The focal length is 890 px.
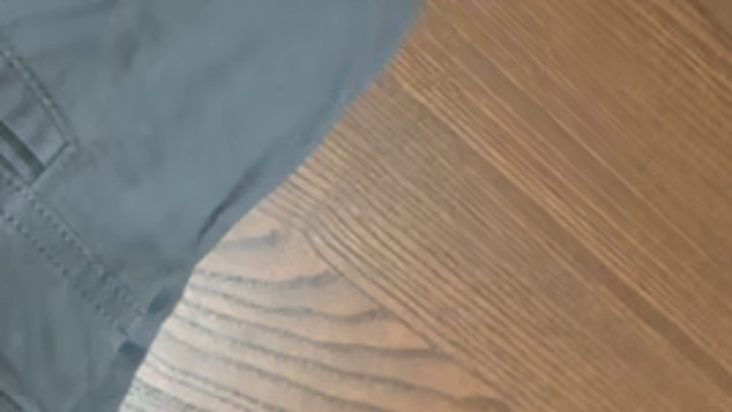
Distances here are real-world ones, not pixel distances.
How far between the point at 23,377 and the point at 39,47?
3.71 inches

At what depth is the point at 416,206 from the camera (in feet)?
1.333

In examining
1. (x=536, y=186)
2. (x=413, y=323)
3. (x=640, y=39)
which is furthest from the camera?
(x=640, y=39)

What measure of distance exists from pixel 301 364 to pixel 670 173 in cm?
24.5

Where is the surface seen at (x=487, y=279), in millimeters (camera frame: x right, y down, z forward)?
(56, 35, 425)

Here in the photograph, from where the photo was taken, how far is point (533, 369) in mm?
438

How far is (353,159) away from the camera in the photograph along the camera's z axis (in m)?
0.390

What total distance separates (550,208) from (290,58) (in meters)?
0.203

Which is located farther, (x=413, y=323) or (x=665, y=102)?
(x=665, y=102)

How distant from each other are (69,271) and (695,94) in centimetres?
38.4

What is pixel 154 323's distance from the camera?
28.1 centimetres

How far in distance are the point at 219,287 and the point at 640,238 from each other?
24.1 cm

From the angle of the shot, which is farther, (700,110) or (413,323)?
(700,110)

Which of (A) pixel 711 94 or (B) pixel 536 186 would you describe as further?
(A) pixel 711 94

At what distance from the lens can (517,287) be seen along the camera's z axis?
435 mm

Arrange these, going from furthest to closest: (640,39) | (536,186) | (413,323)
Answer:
(640,39), (536,186), (413,323)

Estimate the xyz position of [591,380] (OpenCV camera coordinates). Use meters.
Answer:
(0.113, 0.089, 0.457)

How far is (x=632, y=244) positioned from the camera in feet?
1.570

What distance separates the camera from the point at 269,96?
28.6 cm

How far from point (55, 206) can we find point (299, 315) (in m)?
0.145

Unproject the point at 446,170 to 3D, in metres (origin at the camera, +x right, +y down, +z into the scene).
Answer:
(0.036, -0.016, 0.416)

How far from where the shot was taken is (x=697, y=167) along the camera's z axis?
0.509m

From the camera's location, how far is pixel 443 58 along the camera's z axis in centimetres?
42.0
